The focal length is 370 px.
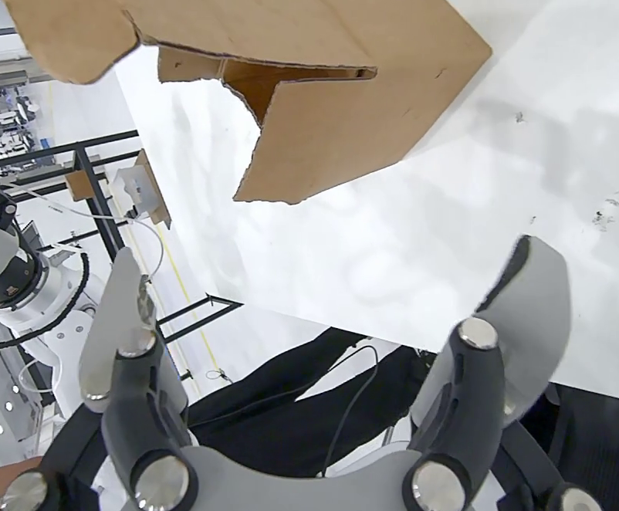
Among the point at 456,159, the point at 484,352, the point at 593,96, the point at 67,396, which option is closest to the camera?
the point at 484,352

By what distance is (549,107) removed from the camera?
0.492ft

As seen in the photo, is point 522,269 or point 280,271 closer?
point 522,269

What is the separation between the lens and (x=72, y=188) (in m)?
1.313

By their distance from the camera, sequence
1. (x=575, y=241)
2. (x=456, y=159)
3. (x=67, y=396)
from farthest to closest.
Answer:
1. (x=67, y=396)
2. (x=456, y=159)
3. (x=575, y=241)

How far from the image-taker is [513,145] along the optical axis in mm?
169

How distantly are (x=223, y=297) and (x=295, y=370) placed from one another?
46.0 cm

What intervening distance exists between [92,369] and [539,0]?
19.8 cm

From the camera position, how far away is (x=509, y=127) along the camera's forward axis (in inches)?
6.58

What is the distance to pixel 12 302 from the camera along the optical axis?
368 mm

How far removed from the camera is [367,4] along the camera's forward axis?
134 mm

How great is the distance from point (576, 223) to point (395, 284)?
0.133 m

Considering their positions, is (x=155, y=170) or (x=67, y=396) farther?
(x=155, y=170)

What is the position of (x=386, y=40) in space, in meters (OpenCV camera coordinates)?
(0.026, -0.078, 0.128)

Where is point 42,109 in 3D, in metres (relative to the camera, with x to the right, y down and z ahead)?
(-3.039, -1.628, 4.052)

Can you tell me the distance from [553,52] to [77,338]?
47.8 cm

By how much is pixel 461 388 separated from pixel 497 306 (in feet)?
0.080

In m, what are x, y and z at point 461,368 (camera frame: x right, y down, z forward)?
(0.032, 0.024, 0.081)

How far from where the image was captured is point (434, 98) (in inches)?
6.48

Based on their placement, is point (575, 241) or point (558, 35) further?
point (575, 241)

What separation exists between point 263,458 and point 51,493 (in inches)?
33.19

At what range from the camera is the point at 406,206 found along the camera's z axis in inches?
9.32

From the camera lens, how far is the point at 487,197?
7.49 inches
